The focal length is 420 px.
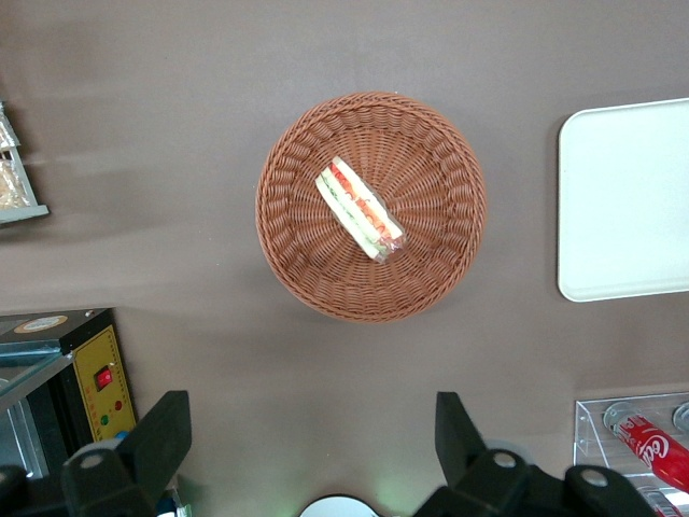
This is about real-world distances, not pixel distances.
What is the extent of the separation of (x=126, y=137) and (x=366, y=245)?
369mm

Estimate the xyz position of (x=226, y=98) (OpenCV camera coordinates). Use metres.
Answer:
(-0.160, -0.219, 0.551)

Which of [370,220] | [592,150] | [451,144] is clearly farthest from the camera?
[592,150]

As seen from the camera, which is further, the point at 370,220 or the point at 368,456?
the point at 368,456

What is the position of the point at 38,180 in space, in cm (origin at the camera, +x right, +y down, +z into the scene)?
(-43.3, -11.7, 58.1)

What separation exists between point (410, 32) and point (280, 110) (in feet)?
0.64

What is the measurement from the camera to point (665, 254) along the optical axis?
1.936ft

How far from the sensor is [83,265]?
61.0 centimetres

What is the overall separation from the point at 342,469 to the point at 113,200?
21.43 inches

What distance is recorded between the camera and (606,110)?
0.54 meters

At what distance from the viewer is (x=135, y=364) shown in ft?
2.12

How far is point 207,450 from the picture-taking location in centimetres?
68.1

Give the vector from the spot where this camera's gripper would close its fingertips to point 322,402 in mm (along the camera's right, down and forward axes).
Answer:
(-27, 165, 493)

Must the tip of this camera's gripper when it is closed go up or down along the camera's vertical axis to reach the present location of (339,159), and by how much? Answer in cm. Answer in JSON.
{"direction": "up", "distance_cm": 18.2}

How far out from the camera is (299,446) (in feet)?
2.22

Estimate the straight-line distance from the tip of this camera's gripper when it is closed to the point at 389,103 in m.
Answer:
0.41

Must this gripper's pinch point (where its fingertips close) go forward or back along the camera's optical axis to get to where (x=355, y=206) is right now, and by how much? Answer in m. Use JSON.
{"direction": "forward", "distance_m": 0.330}

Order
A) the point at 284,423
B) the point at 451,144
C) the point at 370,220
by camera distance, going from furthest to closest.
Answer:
the point at 284,423 → the point at 451,144 → the point at 370,220

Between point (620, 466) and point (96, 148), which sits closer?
point (96, 148)

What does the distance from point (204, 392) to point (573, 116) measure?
0.67 meters

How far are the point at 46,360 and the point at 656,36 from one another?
84.9cm

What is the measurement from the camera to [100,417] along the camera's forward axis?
1.865ft

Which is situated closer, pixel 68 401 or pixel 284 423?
pixel 68 401

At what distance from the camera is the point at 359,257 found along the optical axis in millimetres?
589

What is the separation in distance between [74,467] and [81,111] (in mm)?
599

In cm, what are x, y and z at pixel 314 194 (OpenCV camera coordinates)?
(-4.4, -9.4, 56.6)

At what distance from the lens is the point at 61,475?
10.0cm
